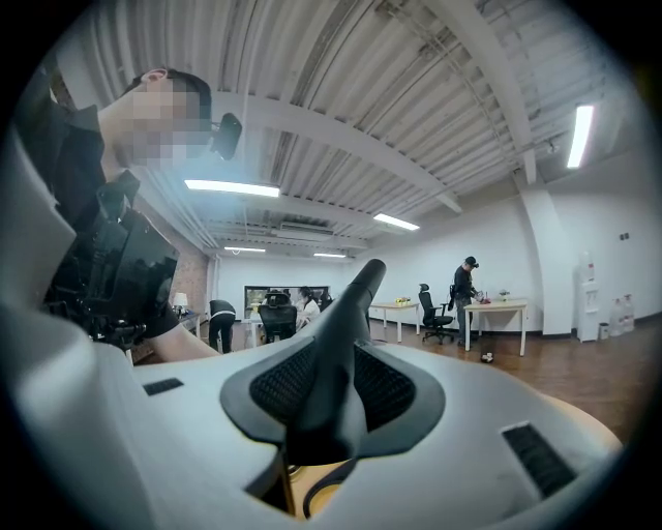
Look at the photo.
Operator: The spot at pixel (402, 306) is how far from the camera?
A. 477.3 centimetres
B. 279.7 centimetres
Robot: B. 279.7 centimetres
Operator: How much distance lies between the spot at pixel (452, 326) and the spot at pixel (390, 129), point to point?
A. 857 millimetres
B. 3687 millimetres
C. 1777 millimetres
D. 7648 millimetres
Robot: B. 3687 millimetres
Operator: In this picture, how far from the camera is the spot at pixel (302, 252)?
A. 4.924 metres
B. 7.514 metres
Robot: A. 4.924 metres
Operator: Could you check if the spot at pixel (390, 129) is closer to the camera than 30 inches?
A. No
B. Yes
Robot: A. No
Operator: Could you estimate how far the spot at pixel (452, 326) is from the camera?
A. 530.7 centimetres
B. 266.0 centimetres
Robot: B. 266.0 centimetres
